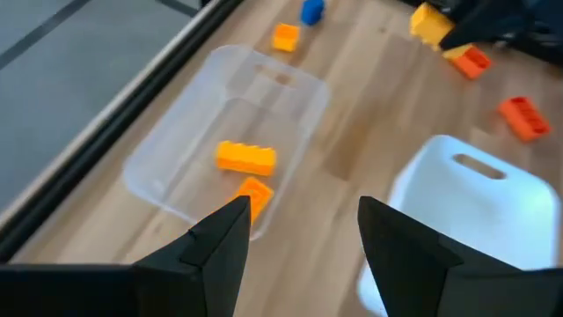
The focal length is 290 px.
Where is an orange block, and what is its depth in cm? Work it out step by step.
Location: (529, 124)
Endpoints: (508, 99), (539, 137)
Span in pixels = √((539 − 508)² + (137 − 99)²) = 49 px
True span ≈ 6.5 cm
Distance = focal length × true span / span in pixels = 290 × 6.5 / 49 = 38.5 cm
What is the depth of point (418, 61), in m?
0.457
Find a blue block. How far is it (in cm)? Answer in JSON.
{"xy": [315, 17], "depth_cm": 45.7}
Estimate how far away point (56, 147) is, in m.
1.222
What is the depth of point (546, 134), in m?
0.419
